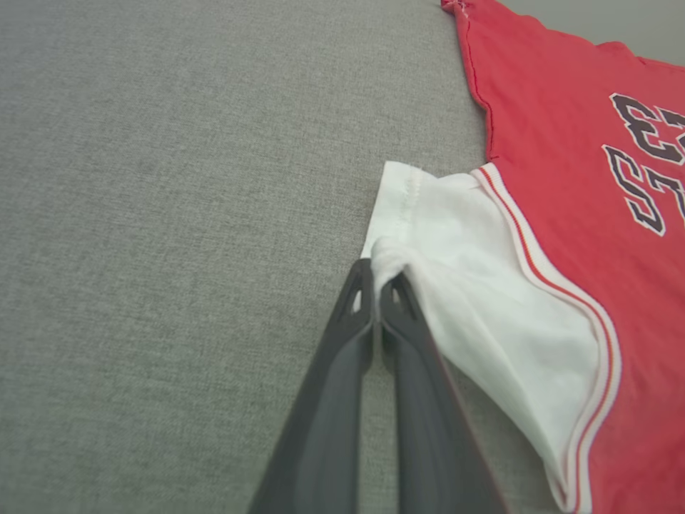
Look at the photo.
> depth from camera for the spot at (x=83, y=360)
Looks like 12.3 centimeters.
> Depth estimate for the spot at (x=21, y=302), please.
I'd say 12.8 centimeters.
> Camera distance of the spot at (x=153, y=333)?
Estimated at 13.0 centimeters.
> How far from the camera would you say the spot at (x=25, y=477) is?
Somewhere near 10.8 centimeters.
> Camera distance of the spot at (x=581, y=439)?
Looks like 12.2 centimeters.
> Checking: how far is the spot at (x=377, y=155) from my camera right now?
Approximately 18.3 centimeters.
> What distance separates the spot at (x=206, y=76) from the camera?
The camera is 20.0 centimeters from the spot at (x=206, y=76).
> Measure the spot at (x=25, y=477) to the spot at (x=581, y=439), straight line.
Best guess: 18.6 centimeters.
